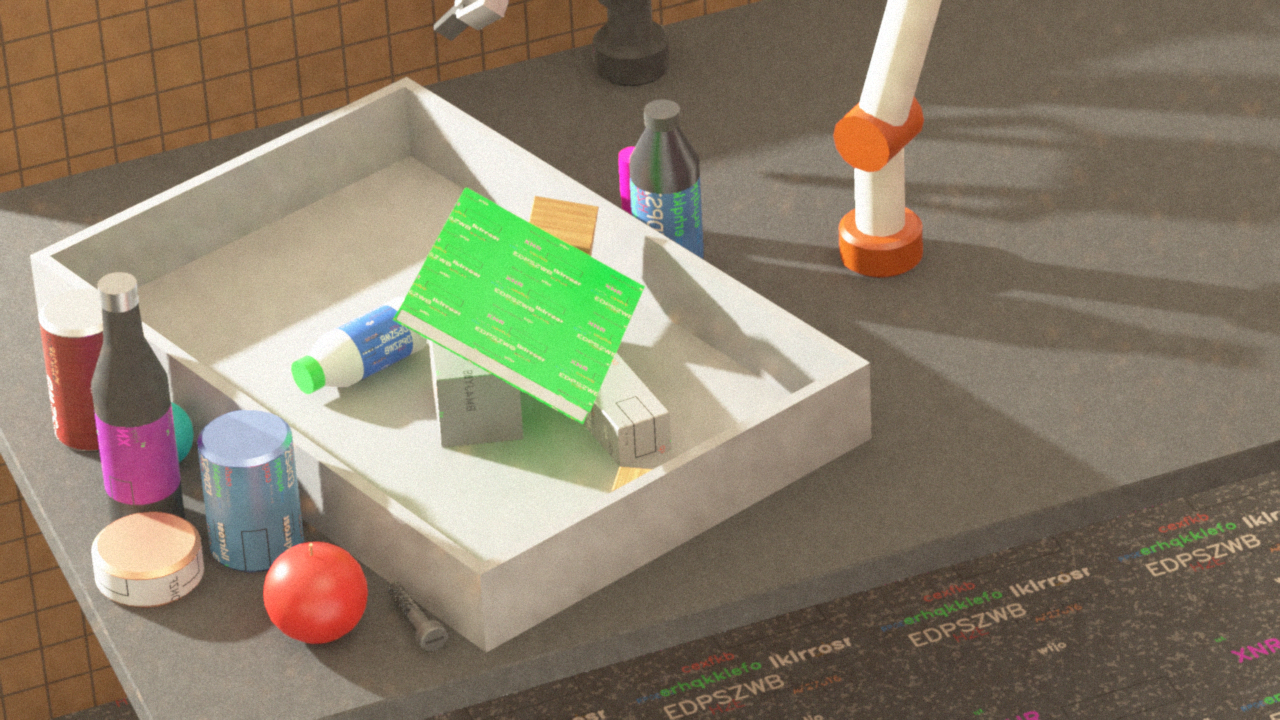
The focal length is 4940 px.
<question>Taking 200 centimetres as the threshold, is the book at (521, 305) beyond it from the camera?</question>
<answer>Yes</answer>
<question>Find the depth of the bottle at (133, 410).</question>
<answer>Approximately 384 centimetres</answer>
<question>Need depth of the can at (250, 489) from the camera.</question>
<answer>Approximately 383 centimetres</answer>
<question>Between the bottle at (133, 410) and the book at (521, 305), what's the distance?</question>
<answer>Approximately 33 centimetres</answer>
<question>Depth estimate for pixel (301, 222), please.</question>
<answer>Approximately 428 centimetres</answer>
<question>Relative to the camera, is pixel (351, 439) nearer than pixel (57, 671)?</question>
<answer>Yes</answer>
